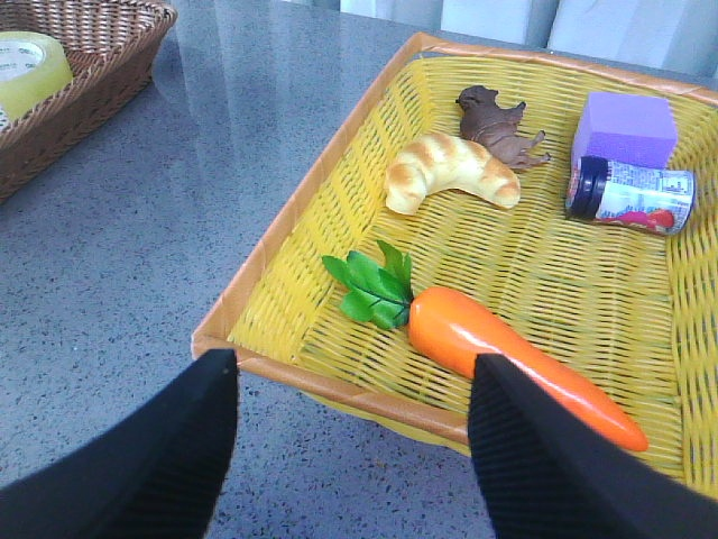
proximity winner point (640, 475) vs the yellow basket at pixel (293, 215): point (640, 475)
camera depth of the tape at pixel (28, 66): 48.9 centimetres
3D distance between the tape at pixel (28, 66) and point (640, 475): 56.3 centimetres
